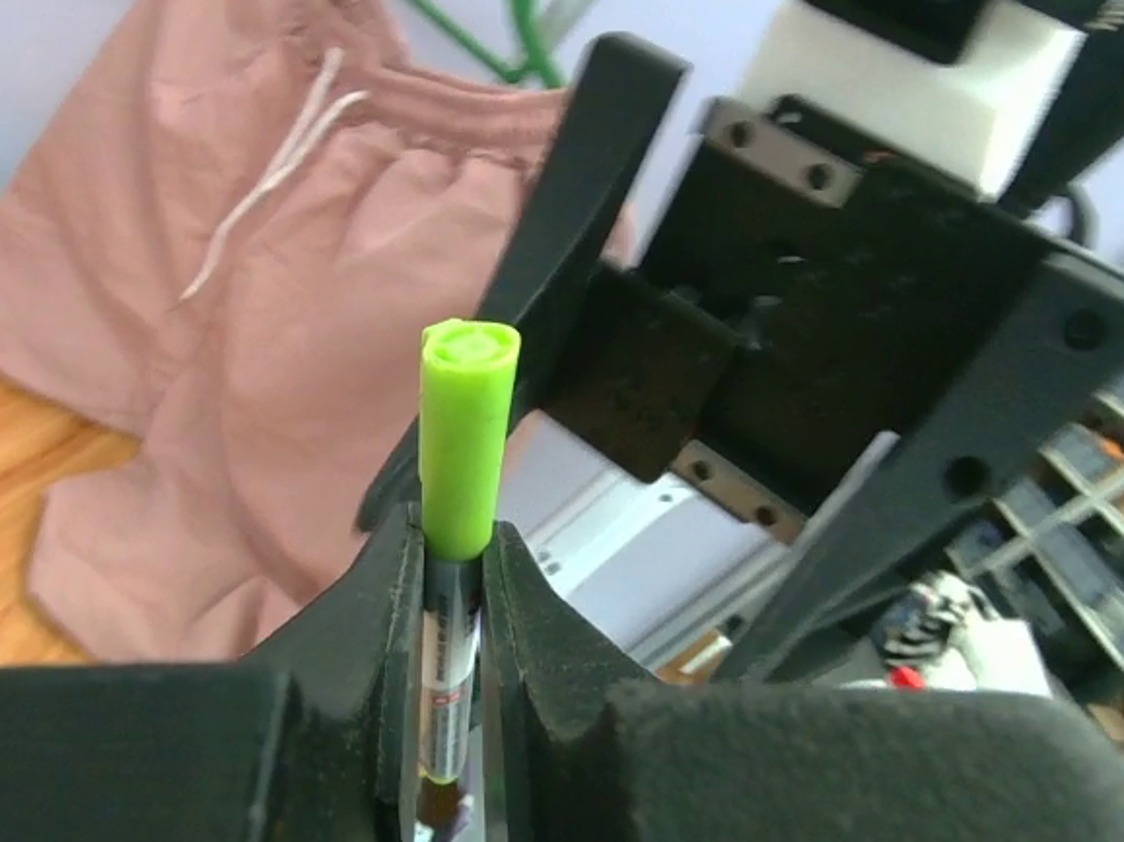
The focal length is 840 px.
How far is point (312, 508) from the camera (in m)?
0.575
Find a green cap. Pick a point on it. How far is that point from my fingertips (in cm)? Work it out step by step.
Where the fingertips would meet: pixel (453, 533), depth ≈ 14.9 cm
Green cap: pixel (469, 350), depth ≈ 10.3 cm
Ahead = object depth - fingertip depth = 10.3 - 14.9 = -4.6 cm
Right of the fingertips ≈ 0.2 cm
Down from the fingertips ≈ -2.8 cm
Straight-line distance = √(ahead² + right² + down²) = √((-4.6)² + 0.2² + (-2.8)²) = 5.4 cm
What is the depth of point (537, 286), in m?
0.184
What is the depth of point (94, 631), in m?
0.524
